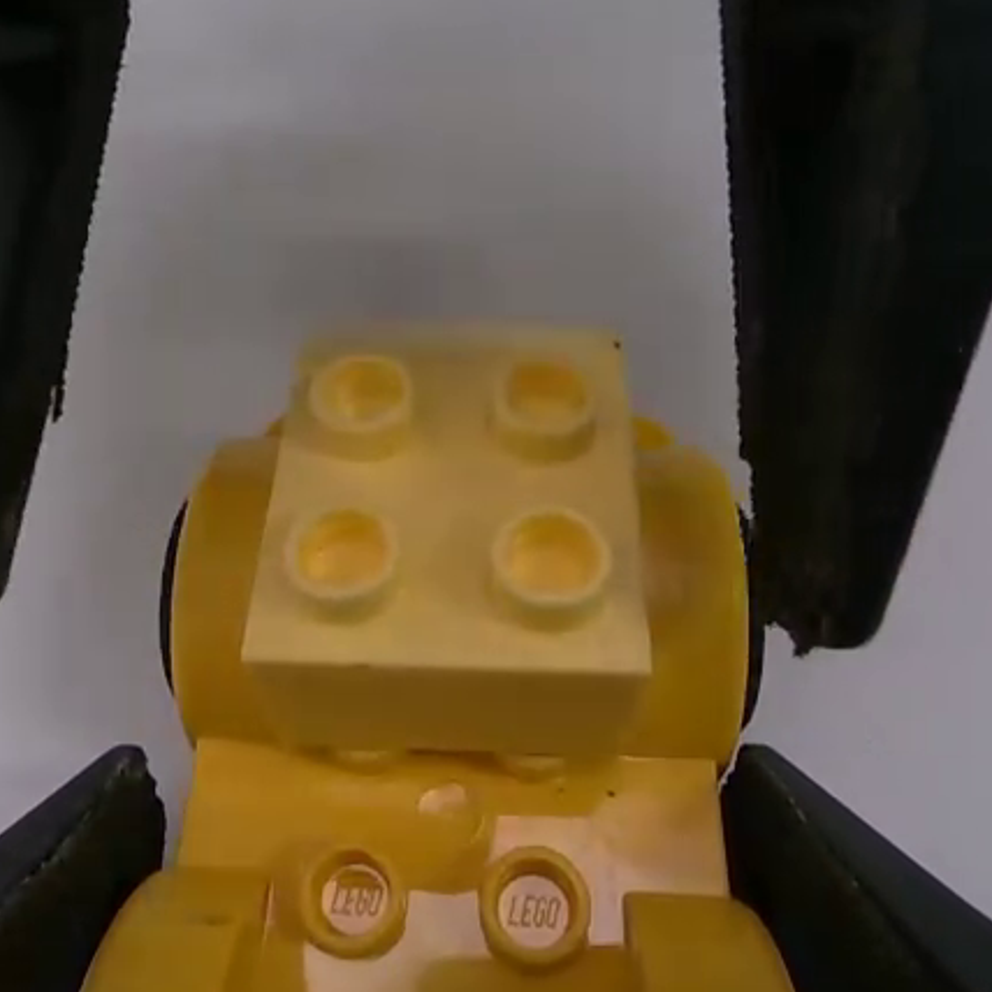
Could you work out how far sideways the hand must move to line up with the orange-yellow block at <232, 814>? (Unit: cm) left 1.9
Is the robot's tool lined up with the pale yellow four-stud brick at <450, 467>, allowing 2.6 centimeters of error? No
